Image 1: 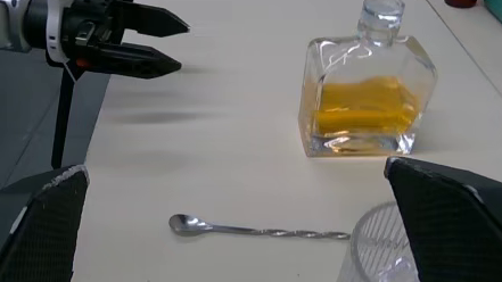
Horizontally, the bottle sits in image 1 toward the right.
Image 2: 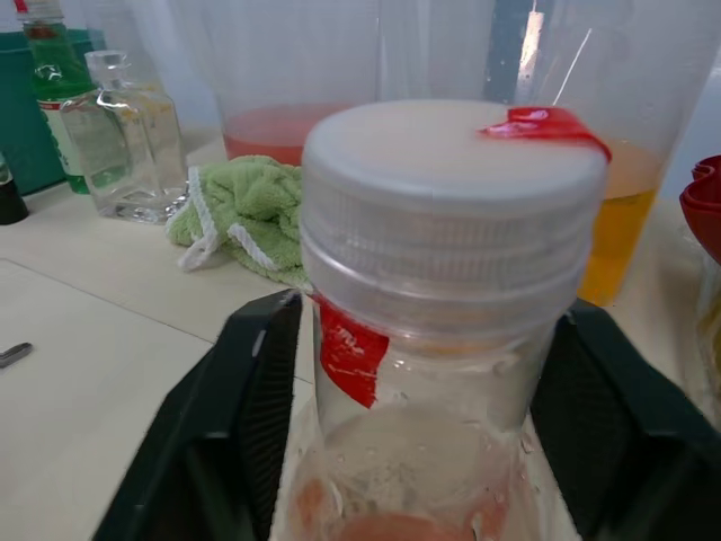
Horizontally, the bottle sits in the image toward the left.
